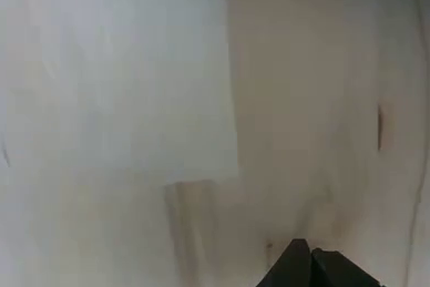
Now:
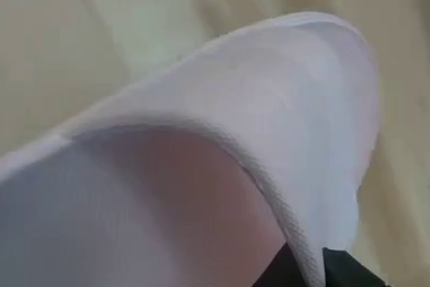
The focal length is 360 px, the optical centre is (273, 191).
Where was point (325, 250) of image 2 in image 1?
on the gripper
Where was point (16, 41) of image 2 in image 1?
out of view
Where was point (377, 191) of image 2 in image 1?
out of view
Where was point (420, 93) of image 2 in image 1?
out of view
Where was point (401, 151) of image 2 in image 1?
out of view
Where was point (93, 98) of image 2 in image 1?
out of view
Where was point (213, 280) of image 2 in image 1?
out of view
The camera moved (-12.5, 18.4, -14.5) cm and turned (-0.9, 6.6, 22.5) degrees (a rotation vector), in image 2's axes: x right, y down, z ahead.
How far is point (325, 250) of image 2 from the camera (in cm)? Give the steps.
Same point in image 1: it moves with the camera, so can't triangulate
Depth by eye ≈ 9.5 cm
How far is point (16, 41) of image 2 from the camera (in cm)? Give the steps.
Same point in image 1: out of view, so can't triangulate
Depth by eye ≈ 14.1 cm
